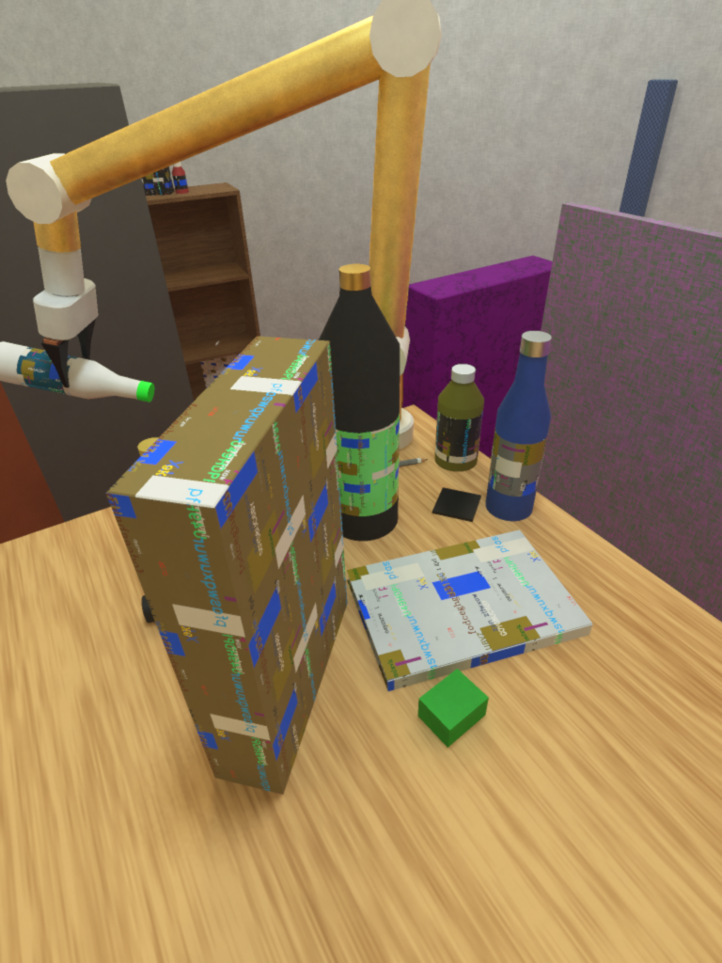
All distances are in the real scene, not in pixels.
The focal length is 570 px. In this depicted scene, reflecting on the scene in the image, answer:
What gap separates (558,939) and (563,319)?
2.879 feet

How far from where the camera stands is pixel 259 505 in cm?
33.2

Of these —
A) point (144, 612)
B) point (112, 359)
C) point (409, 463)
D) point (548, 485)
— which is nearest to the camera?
point (144, 612)

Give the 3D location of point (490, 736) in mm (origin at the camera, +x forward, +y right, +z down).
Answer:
(488, 111, 220)

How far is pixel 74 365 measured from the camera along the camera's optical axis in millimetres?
857

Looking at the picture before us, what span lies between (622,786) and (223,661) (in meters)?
0.34

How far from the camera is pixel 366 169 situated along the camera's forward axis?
105.37 inches

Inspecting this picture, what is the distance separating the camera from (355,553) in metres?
0.67

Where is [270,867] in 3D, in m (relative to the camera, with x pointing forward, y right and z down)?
(0.414, -0.066, 0.282)

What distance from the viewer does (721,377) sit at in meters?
0.79

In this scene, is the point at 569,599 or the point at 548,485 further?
the point at 548,485

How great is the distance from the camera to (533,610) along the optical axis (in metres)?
0.57

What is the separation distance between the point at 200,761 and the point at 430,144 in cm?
271.9

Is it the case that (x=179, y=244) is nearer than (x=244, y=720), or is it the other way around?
(x=244, y=720)

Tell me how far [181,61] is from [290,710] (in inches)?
126.87

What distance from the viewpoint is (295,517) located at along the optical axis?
1.313ft

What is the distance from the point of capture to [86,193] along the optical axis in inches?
27.36
